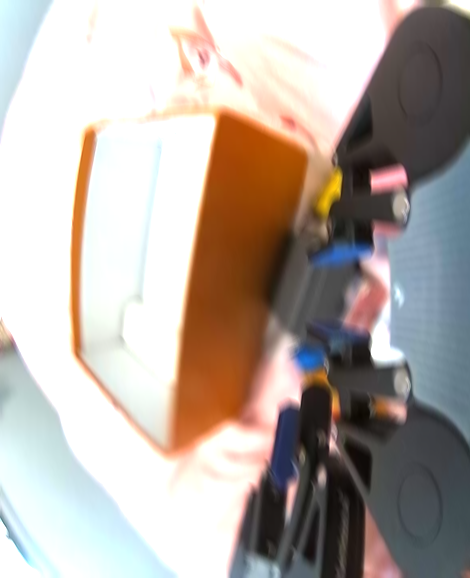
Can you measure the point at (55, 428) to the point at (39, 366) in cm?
~92.2 cm

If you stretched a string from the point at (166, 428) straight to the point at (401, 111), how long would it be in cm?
~30.9 cm

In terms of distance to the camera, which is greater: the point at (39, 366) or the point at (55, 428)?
the point at (55, 428)

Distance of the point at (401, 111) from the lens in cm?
~5.0 cm

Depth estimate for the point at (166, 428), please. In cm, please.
~27.8 cm

